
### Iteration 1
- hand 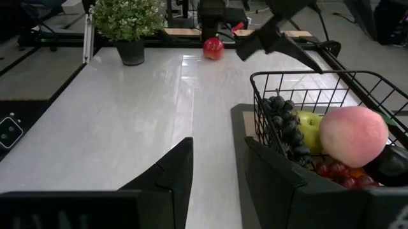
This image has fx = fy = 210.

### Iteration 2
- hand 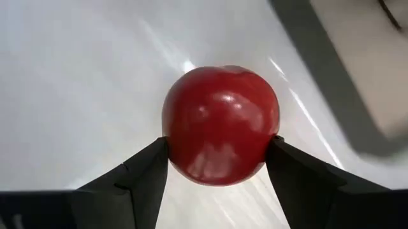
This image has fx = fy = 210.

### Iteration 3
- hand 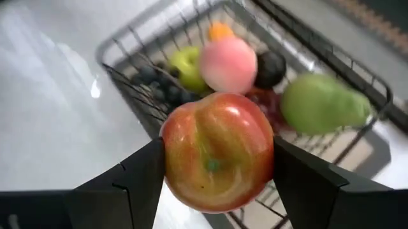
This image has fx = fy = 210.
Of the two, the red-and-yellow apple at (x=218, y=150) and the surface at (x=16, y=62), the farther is the surface at (x=16, y=62).
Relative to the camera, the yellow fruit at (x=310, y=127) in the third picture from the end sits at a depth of 0.32 metres.
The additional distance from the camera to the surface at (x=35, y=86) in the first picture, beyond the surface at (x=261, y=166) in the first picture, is 1.85 metres.
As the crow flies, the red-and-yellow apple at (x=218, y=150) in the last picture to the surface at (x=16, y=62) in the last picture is 0.51 metres.
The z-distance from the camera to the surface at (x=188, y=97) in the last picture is 0.28 metres.
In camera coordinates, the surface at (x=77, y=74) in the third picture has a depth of 0.40 metres.
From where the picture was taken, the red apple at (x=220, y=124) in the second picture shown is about 0.10 metres away.
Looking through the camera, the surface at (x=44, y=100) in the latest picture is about 0.38 metres away.
